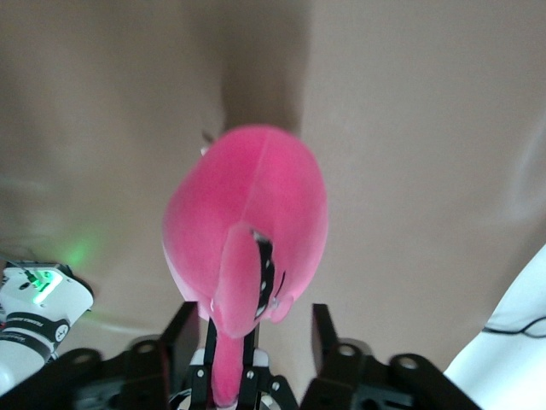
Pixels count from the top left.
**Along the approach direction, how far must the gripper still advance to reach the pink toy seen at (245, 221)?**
9.0cm.

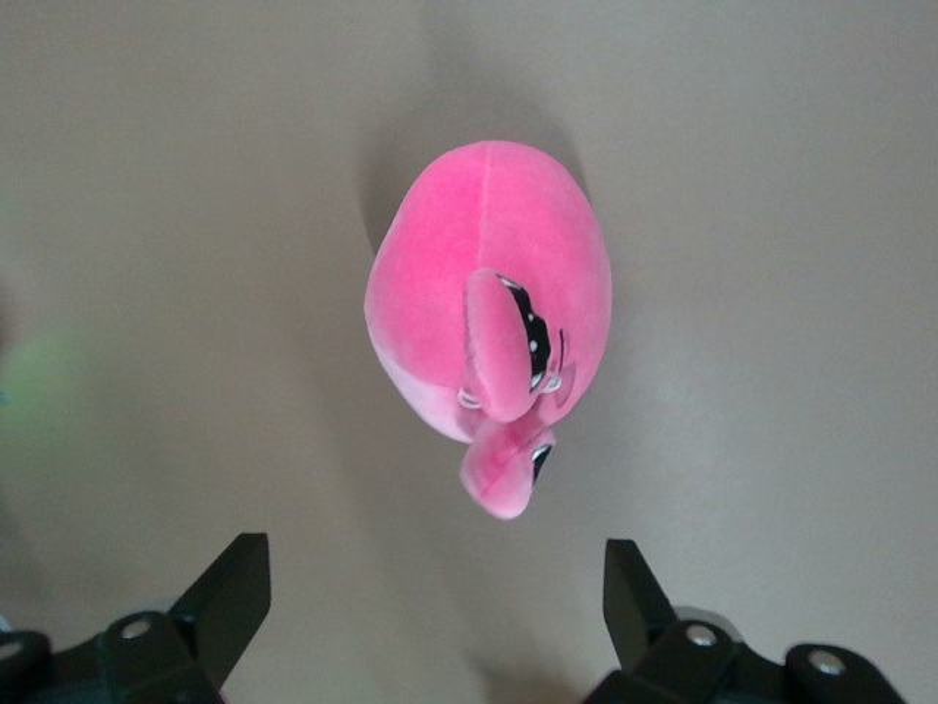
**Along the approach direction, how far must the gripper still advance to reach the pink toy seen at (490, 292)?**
8.0cm.

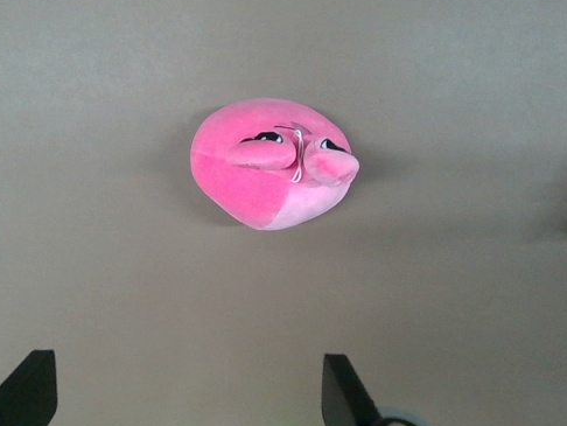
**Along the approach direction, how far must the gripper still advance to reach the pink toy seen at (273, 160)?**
25.0cm.

